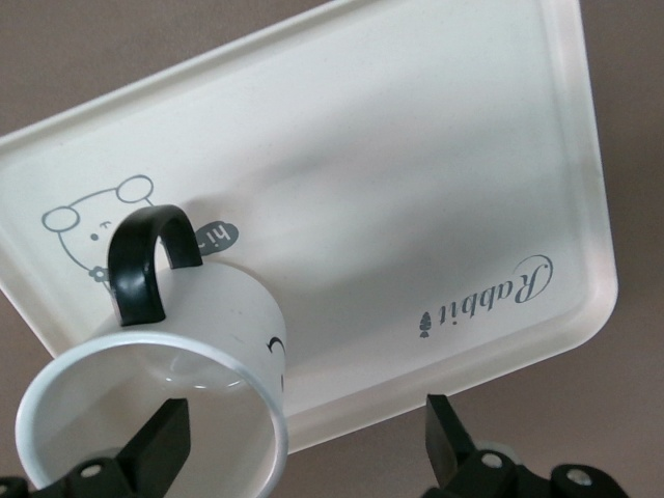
<question>Estimate the camera's range to the cup at column 223, row 311. (Unit: cm) Answer in JSON.</question>
<answer>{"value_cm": 16.4}</answer>
<question>what sideways move puts the gripper in line with the cup at column 223, row 311? (Unit: cm) Answer in JSON. Positive means right.</question>
<answer>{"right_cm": -3.5}</answer>
